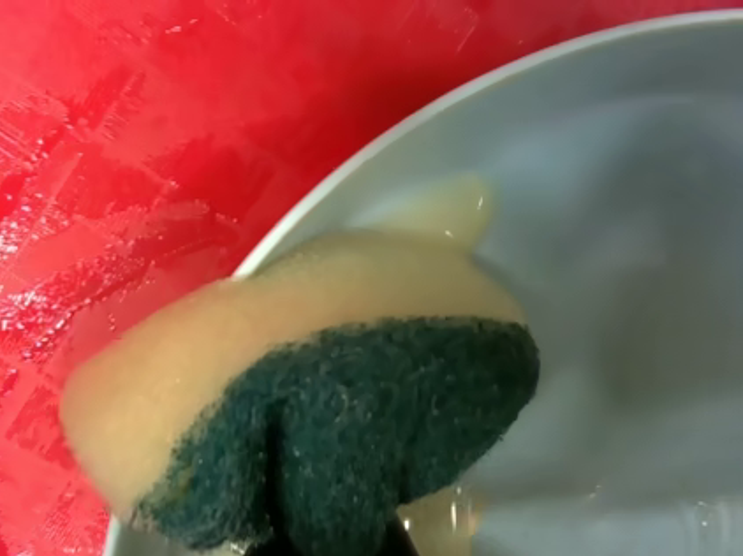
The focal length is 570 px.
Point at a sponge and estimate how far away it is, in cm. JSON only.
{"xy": [305, 396], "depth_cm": 7.2}
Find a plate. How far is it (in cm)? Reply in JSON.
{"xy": [680, 143], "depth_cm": 8.8}
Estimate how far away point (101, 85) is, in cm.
8.4
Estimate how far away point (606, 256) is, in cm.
9.4
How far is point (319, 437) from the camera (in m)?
0.072
